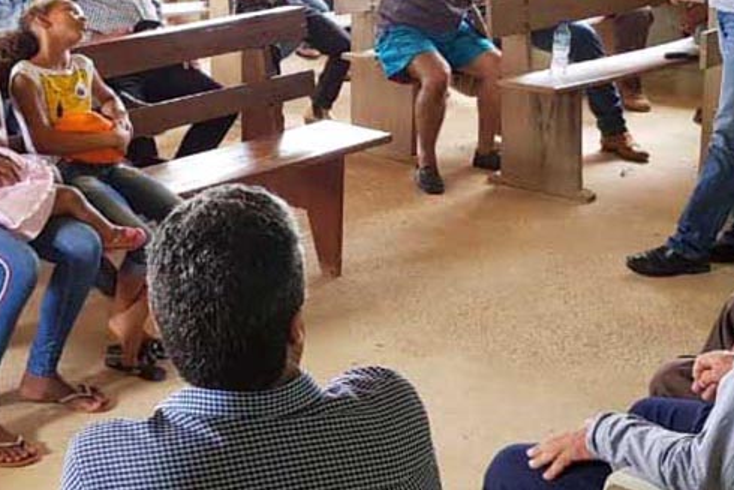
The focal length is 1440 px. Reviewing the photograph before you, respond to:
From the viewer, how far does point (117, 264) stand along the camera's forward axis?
12.7ft

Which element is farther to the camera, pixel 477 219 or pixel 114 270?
pixel 477 219

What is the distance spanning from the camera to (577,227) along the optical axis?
5.16 metres

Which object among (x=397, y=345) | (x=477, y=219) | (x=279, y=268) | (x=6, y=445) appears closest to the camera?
(x=279, y=268)

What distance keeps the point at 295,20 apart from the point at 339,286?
1024 millimetres

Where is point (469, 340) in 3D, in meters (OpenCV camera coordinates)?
(0.29, 0.27, 4.12)

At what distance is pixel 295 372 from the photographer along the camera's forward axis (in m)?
1.69

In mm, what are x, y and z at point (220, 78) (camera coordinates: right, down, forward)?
(-726, -825, 7080)

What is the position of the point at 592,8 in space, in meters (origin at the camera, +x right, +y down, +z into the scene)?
(0.91, -0.95, 5.77)

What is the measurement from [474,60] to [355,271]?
1463mm

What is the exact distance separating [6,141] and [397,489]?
92.3 inches

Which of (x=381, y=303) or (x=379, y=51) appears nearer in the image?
(x=381, y=303)

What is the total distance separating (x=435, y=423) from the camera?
3603 mm

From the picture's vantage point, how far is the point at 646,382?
3.85 meters

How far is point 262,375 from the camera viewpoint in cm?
163

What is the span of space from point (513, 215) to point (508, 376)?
151cm

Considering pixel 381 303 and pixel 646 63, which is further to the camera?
pixel 646 63

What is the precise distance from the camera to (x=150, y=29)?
5.27 m

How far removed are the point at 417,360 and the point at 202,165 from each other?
94 cm

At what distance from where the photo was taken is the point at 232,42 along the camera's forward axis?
474 cm

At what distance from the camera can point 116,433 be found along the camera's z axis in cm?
163

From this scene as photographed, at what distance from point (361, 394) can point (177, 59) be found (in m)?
3.03

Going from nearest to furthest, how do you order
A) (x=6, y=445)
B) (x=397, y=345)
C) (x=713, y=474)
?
1. (x=713, y=474)
2. (x=6, y=445)
3. (x=397, y=345)
